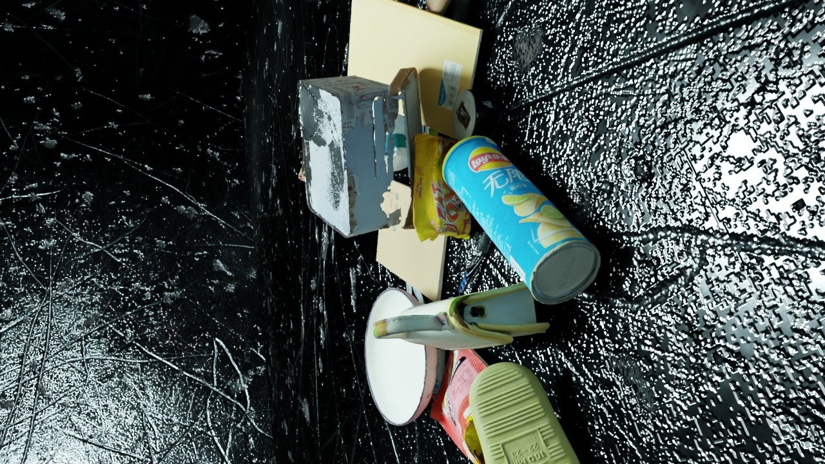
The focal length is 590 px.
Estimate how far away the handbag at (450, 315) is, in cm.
62.5
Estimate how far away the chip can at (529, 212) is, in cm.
59.6
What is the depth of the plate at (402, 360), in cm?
85.0
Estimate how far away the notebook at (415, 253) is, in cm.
91.1
